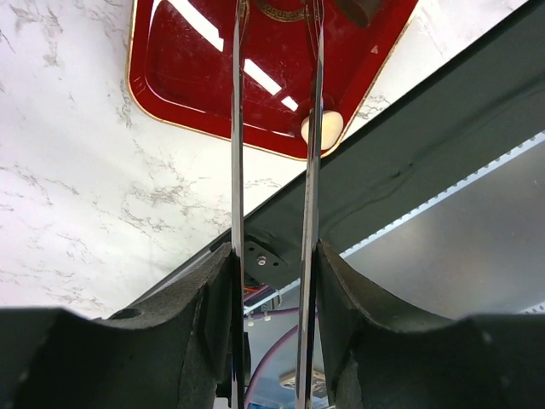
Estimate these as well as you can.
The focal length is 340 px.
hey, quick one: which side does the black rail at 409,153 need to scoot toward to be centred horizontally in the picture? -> Left.
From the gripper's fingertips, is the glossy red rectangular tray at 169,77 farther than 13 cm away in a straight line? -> Yes.
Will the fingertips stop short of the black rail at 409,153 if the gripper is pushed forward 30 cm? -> No.
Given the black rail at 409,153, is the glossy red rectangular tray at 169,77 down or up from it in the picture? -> Up.
